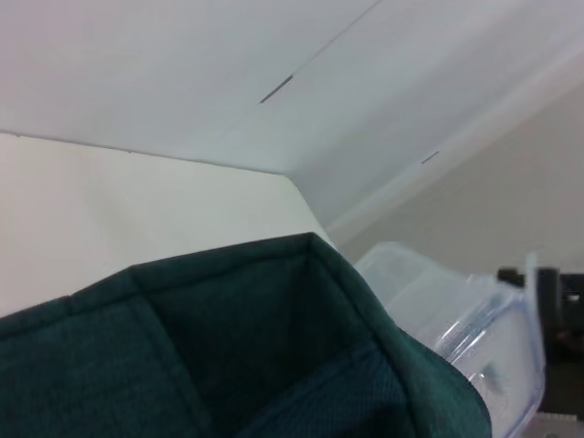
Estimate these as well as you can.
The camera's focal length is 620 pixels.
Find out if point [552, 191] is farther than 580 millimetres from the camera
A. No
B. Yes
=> B. Yes
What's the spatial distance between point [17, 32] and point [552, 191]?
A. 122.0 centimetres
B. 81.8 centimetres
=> A. 122.0 centimetres
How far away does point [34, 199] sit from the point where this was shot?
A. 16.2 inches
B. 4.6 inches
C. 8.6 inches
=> A. 16.2 inches
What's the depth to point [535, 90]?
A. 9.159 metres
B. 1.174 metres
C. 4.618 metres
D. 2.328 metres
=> B. 1.174 metres
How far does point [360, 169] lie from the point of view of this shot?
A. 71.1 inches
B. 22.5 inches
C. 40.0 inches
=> C. 40.0 inches
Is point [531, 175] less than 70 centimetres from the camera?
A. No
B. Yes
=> A. No
